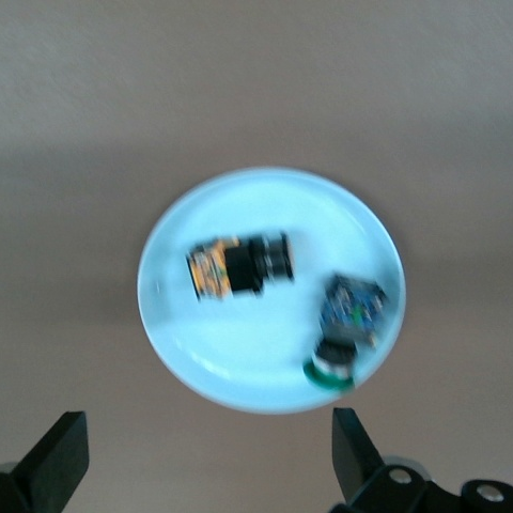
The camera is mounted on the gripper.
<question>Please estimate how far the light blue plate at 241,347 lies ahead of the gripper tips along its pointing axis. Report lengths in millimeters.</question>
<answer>approx. 155 mm</answer>
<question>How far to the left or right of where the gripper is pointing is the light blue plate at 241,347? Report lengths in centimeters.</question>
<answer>right 1.2 cm</answer>
